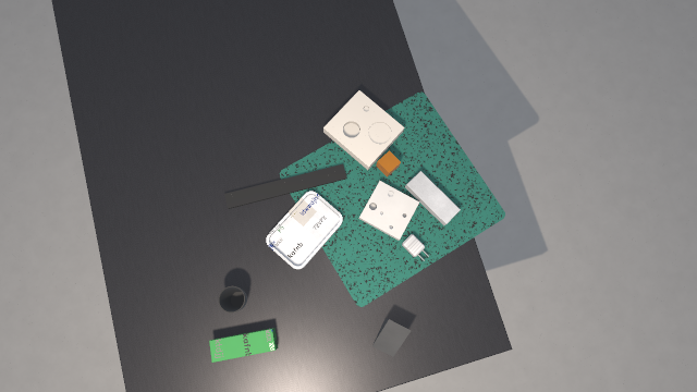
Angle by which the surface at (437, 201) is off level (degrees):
0°
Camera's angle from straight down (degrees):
12°
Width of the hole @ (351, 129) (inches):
1.4 inches
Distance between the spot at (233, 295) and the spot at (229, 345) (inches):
3.9 inches
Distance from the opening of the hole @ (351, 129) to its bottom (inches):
0.5 inches
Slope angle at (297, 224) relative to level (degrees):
0°
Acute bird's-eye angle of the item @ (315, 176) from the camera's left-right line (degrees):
15°
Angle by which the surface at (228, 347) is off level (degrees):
0°
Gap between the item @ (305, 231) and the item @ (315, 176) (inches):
0.4 inches
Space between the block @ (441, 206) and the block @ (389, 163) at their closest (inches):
1.6 inches
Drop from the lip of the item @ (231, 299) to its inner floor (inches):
2.7 inches
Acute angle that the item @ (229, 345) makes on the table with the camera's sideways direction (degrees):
10°
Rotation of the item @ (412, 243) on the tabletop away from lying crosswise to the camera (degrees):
46°
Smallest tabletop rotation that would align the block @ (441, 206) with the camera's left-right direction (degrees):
46°
